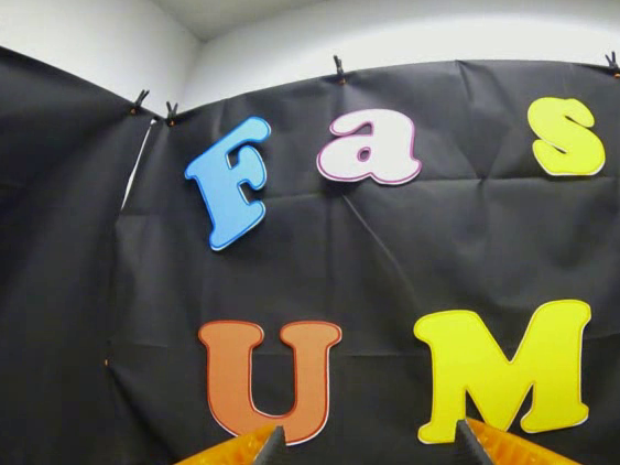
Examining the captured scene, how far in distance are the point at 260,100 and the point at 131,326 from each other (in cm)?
67.0

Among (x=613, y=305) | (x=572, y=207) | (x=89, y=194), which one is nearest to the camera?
(x=613, y=305)

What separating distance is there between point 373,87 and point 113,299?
2.636 feet

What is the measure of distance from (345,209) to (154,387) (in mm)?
581

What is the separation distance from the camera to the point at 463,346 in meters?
0.52

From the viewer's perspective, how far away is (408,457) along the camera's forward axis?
1.594ft

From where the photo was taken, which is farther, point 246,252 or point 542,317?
point 246,252

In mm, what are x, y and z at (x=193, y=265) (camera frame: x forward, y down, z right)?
(703, 70, -244)

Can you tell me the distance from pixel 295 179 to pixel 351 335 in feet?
1.19

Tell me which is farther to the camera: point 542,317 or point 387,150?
point 387,150

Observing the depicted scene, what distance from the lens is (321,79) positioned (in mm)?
826

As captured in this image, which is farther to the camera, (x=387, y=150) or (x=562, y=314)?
(x=387, y=150)

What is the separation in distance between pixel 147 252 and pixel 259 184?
0.985 ft

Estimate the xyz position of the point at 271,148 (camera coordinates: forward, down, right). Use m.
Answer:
(0.759, -0.211, -0.090)

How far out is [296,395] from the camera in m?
0.57

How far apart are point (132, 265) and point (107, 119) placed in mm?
452

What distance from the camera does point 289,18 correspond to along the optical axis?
53.07 inches

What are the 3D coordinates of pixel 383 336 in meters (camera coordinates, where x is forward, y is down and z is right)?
(0.565, 0.201, 0.123)

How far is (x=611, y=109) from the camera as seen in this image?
0.58m

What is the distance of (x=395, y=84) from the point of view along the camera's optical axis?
758 millimetres

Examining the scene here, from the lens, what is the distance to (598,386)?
423 millimetres

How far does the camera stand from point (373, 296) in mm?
594

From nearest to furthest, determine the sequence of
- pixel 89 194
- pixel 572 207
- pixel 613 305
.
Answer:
pixel 613 305
pixel 572 207
pixel 89 194
